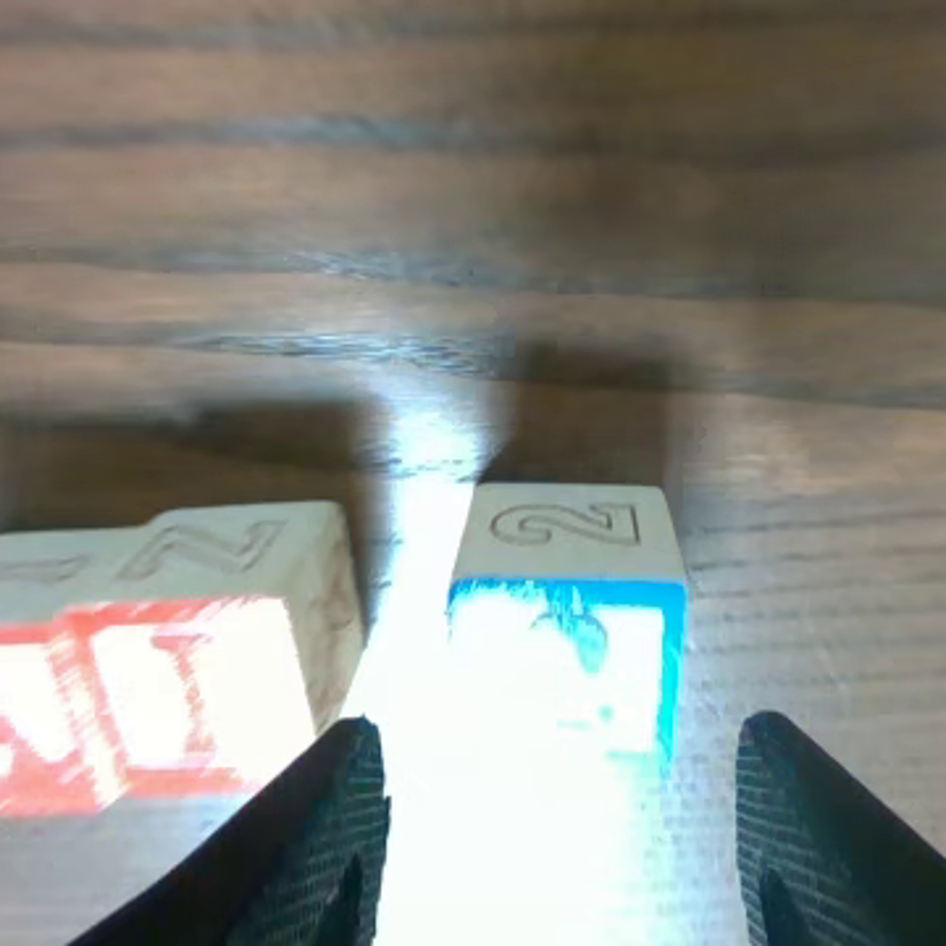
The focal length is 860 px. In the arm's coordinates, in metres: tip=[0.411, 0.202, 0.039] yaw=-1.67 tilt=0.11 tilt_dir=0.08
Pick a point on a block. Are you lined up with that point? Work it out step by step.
Block: pixel (566, 603)
Where the gripper would land: (550, 708)
Gap right in the picture ≈ 0.003 m
Gap up in the picture ≈ 0.014 m
Picture right, in the arm's axes = (cos(yaw), sin(yaw)) = (cos(-1.67), sin(-1.67)) = (-0.099, -0.995)
Picture up, in the arm's axes = (-sin(yaw), cos(yaw)) = (0.995, -0.099)
Move = gap right × picture right + gap up × picture up = 0.003 × (-0.099, -0.995) + 0.014 × (0.995, -0.099) = (0.014, -0.004) m
Goal = tip + move = (0.411, 0.202) + (0.014, -0.004) = (0.425, 0.198) m
Distance to move = √(0.014² + (-0.004)²) = 0.015 m
Lined up (within 0.02 m)? 0.015 < 0.02, so yes
